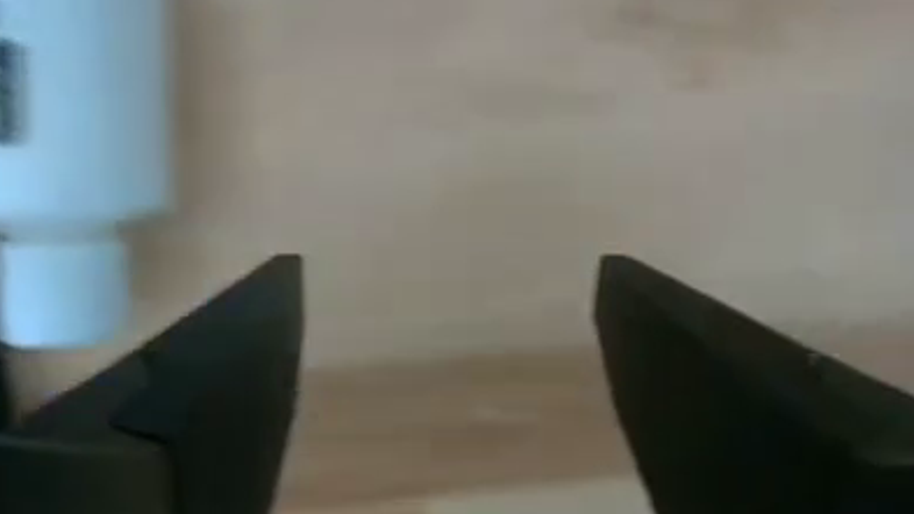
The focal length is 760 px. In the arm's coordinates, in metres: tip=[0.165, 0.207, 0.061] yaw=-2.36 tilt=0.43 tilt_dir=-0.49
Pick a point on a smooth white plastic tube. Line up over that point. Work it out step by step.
Smooth white plastic tube: pixel (40, 24)
Spot straight below the gripper: (481, 245)
Offset right in the picture: about -0.082 m
Offset up in the picture: about 0.045 m
Picture right, in the arm's axes = (cos(yaw), sin(yaw)) = (cos(-2.36), sin(-2.36)) = (-0.710, -0.704)
Picture up, in the arm's axes = (-sin(yaw), cos(yaw)) = (0.704, -0.710)
Move = offset right * picture right + offset up * picture up = -0.082 * (-0.710, -0.704) + 0.045 * (0.704, -0.710) = (0.090, 0.026) m
Goal = tip + move = (0.165, 0.207) + (0.090, 0.026) = (0.255, 0.233) m
Length of the move = sqrt(0.090^2 + 0.026^2) = 0.094 m
Lined up to begin with (within 0.02 m)? 0.094 >= 0.02, so no
